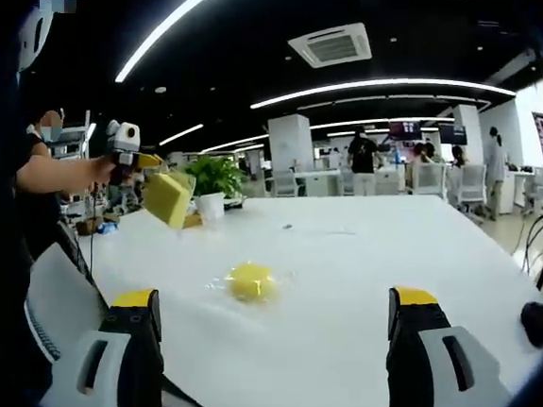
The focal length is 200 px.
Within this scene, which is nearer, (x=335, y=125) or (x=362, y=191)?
(x=362, y=191)

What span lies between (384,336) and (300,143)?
18.975 ft

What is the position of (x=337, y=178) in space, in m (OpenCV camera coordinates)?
(1.143, -0.443, 3.313)

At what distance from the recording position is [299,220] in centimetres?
78.4

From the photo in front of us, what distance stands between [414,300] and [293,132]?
598.6cm

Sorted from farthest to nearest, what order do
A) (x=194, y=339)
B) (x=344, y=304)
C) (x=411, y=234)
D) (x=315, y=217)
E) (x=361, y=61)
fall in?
1. (x=361, y=61)
2. (x=315, y=217)
3. (x=411, y=234)
4. (x=344, y=304)
5. (x=194, y=339)

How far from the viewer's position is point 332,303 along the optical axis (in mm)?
281

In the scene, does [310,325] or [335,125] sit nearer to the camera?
[310,325]

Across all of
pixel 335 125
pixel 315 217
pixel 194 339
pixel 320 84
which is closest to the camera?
pixel 194 339

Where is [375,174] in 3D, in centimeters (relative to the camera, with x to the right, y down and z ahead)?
(152.2, -43.2, 263.1)

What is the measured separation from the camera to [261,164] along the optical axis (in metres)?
5.914

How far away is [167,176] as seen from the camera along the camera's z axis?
32.1 centimetres

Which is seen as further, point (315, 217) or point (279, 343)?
point (315, 217)

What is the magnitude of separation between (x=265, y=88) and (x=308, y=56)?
1.661 metres

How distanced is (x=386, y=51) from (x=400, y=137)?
1.512 m

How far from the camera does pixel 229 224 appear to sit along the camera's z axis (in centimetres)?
85.1

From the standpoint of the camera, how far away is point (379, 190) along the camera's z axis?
2738 mm

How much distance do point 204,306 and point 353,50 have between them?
9.803 ft

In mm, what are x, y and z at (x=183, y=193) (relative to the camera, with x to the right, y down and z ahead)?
(-145, -17, 307)

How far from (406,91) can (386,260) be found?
18.294 feet

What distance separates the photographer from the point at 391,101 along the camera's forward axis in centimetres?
450.0

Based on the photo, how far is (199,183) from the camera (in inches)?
35.53

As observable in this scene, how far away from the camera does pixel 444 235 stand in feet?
1.308
